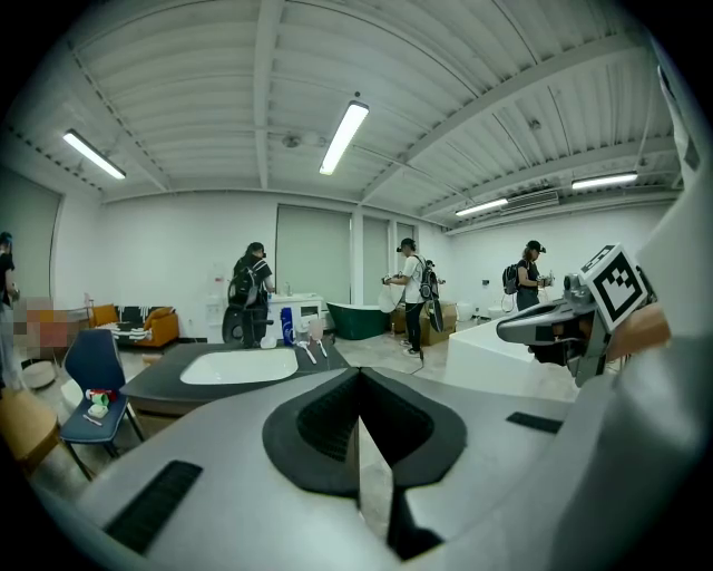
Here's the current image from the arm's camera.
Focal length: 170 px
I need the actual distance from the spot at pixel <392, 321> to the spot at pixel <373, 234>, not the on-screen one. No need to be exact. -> Looks like 7 ft.
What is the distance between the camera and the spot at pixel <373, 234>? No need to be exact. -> Depth: 13 ft.
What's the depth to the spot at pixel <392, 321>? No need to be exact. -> Roughly 11 ft.
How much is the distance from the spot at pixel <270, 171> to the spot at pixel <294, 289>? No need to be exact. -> Around 7 ft, point to point.
